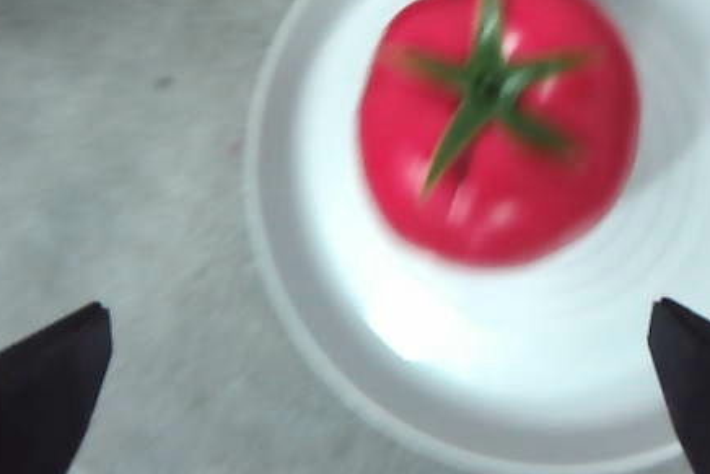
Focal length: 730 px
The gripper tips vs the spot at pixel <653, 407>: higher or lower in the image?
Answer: higher
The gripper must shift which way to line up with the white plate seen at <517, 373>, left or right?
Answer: right
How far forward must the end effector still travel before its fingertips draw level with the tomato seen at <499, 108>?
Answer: 6 cm
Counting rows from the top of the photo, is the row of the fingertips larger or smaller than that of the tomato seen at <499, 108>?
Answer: larger
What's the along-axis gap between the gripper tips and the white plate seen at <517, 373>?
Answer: 9 cm
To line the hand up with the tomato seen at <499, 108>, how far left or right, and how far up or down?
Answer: 3 cm to the right and 2 cm up
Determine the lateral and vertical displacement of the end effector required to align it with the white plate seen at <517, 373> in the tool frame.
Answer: 4 cm to the right and 8 cm down
